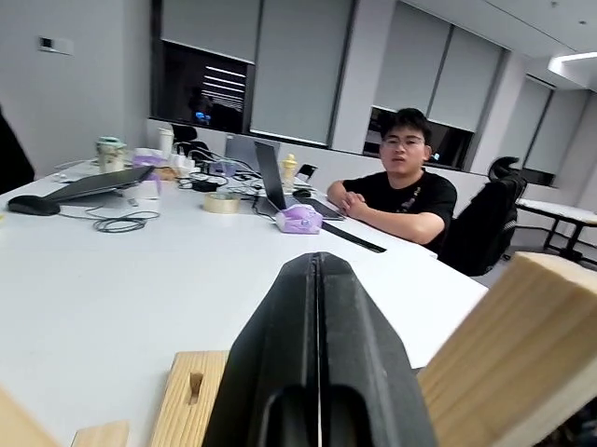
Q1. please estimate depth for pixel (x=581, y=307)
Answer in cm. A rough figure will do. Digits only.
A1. 7

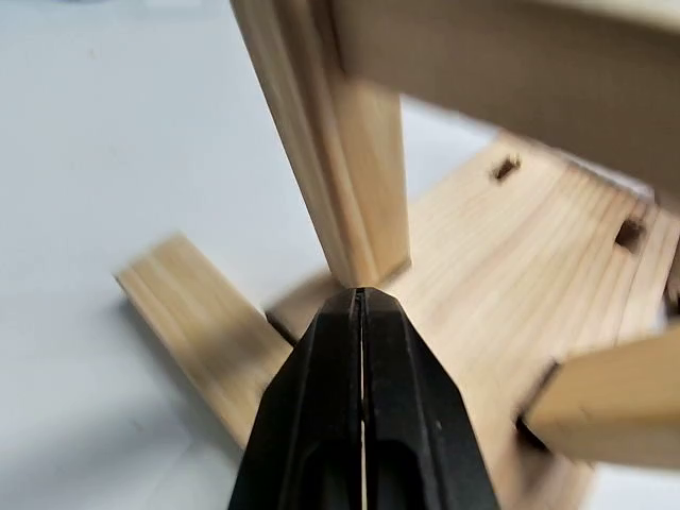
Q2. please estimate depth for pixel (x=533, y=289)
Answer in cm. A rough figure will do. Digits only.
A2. 16

